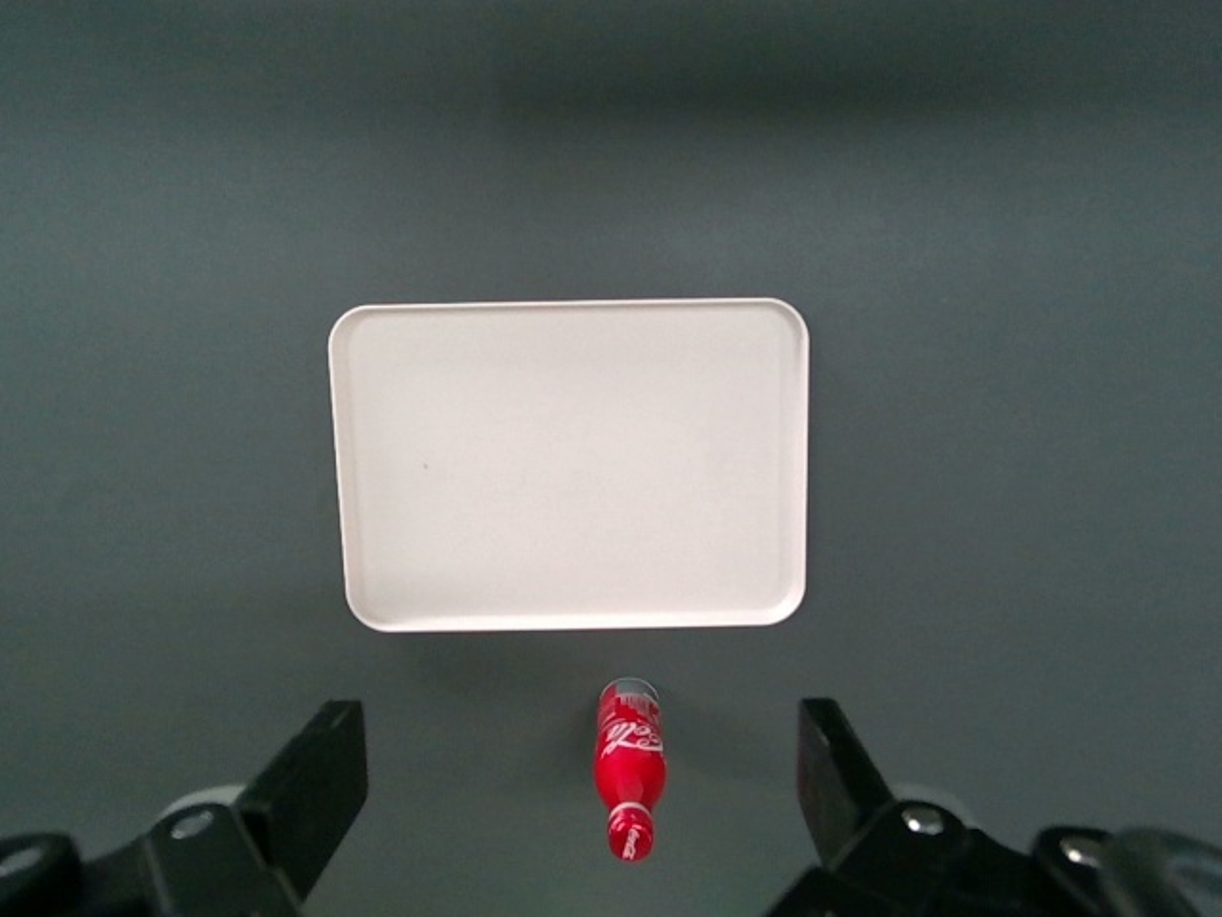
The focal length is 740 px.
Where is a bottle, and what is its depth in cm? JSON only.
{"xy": [631, 765], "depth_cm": 51.0}
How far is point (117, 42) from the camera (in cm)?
55.0
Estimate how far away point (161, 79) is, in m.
0.554
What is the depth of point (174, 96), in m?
0.556
